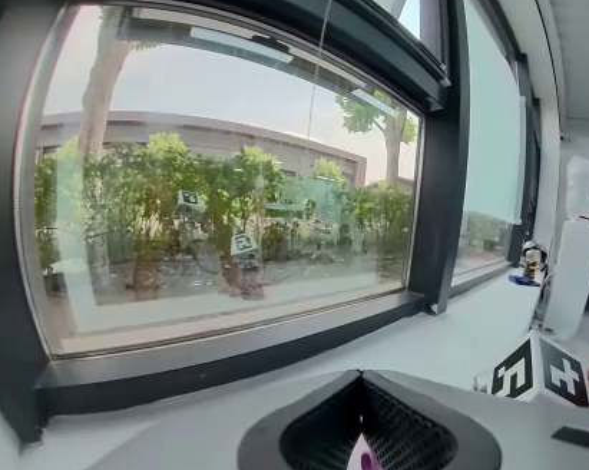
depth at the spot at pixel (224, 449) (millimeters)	202
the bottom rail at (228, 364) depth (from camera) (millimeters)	315
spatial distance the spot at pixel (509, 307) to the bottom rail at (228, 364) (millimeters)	960
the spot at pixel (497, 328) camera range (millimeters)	417
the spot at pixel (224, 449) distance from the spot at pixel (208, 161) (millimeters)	423
